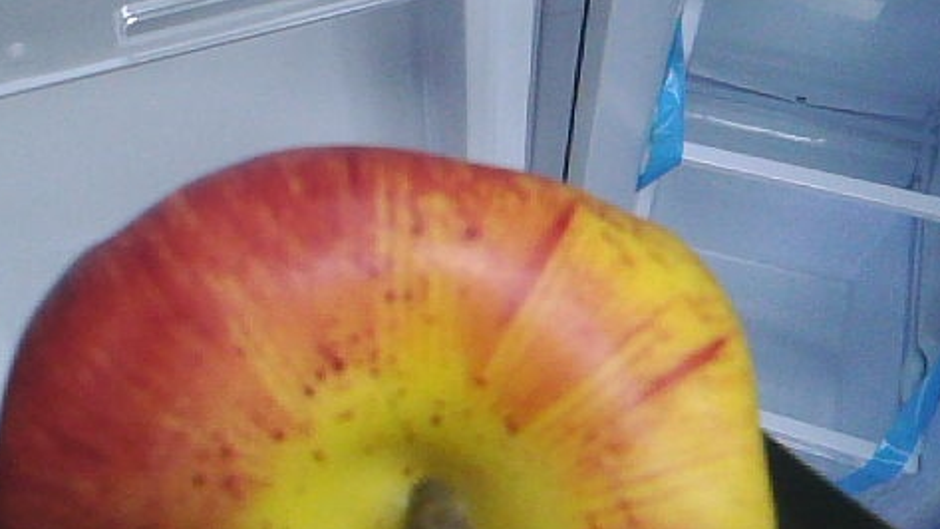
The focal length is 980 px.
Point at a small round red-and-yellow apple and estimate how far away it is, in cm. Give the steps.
Location: (380, 430)
Edge pixels: (0, 430), (758, 430)
Apparent size = 758 - 0 = 758 px
True size ≈ 6.5 cm
Distance from the camera = focal length × true size / apparent size = 980 × 6.5 / 758 = 8.4 cm
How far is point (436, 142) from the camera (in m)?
0.462
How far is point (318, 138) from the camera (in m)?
0.453
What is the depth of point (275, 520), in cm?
7.8
